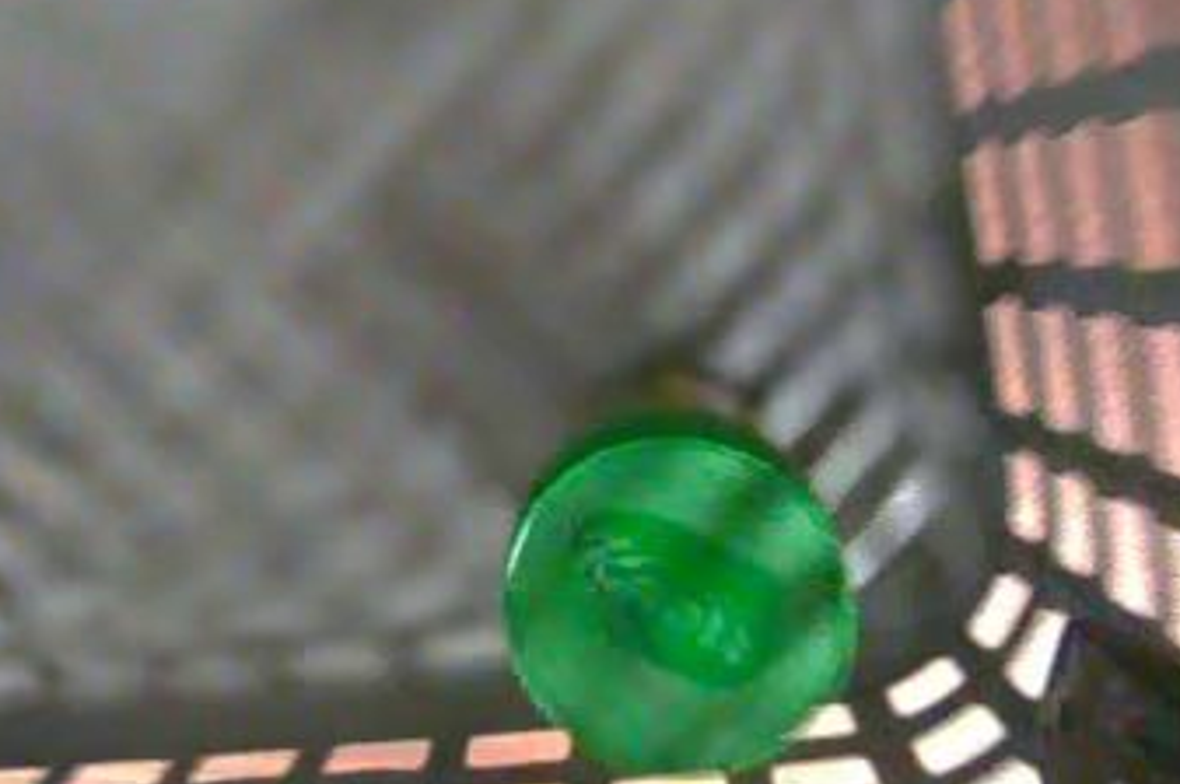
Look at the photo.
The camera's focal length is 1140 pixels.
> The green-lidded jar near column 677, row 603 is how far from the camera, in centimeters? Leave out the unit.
21.0
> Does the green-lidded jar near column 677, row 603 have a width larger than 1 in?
Yes.
